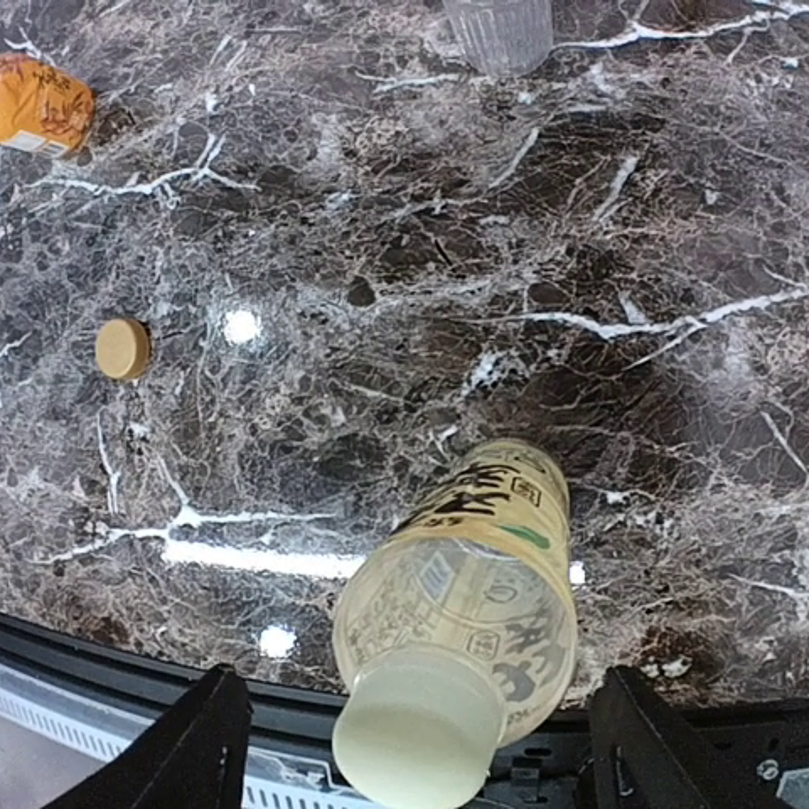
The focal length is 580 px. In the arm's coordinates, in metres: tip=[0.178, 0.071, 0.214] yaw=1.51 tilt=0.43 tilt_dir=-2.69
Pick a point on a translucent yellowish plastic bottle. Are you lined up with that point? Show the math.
Translucent yellowish plastic bottle: at (449, 656)
Going straight down, the gripper lands at: (422, 699)
Gap right in the picture ~ 0.004 m
Gap up in the picture ~ 0.005 m
Picture right, in the arm's axes = (cos(yaw), sin(yaw)) = (cos(1.51), sin(1.51)) = (0.061, 0.998)
Picture up, in the arm's axes = (-sin(yaw), cos(yaw)) = (-0.998, 0.061)
Move = gap right * picture right + gap up * picture up = 0.004 * (0.061, 0.998) + 0.005 * (-0.998, 0.061) = (-0.005, 0.004) m
Goal = tip + move = (0.178, 0.071) + (-0.005, 0.004) = (0.173, 0.075) m
Distance to move = sqrt((-0.005)**2 + 0.004**2) = 0.006 m
Lined up (within 0.02 m)? 0.006 < 0.02, so yes
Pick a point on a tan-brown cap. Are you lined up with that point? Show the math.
Tan-brown cap: at (123, 346)
Going straight down, the gripper lands at: (422, 699)
Gap right in the picture ~ -0.239 m
Gap up in the picture ~ 0.074 m
Picture right, in the arm's axes = (cos(yaw), sin(yaw)) = (cos(1.51), sin(1.51)) = (0.061, 0.998)
Picture up, in the arm's axes = (-sin(yaw), cos(yaw)) = (-0.998, 0.061)
Move = gap right * picture right + gap up * picture up = -0.239 * (0.061, 0.998) + 0.074 * (-0.998, 0.061) = (-0.088, -0.234) m
Goal = tip + move = (0.178, 0.071) + (-0.088, -0.234) = (0.090, -0.163) m
Distance to move = sqrt((-0.088)**2 + (-0.234)**2) = 0.250 m
Lined up (within 0.02 m)? 0.250 >= 0.02, so no
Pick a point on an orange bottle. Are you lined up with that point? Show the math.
Orange bottle: at (19, 101)
Going straight down, the gripper lands at: (422, 699)
Gap right in the picture ~ -0.298 m
Gap up in the picture ~ 0.237 m
Picture right, in the arm's axes = (cos(yaw), sin(yaw)) = (cos(1.51), sin(1.51)) = (0.061, 0.998)
Picture up, in the arm's axes = (-sin(yaw), cos(yaw)) = (-0.998, 0.061)
Move = gap right * picture right + gap up * picture up = -0.298 * (0.061, 0.998) + 0.237 * (-0.998, 0.061) = (-0.255, -0.283) m
Goal = tip + move = (0.178, 0.071) + (-0.255, -0.283) = (-0.077, -0.212) m
Distance to move = sqrt((-0.255)**2 + (-0.283)**2) = 0.381 m
Lined up (within 0.02 m)? 0.381 >= 0.02, so no
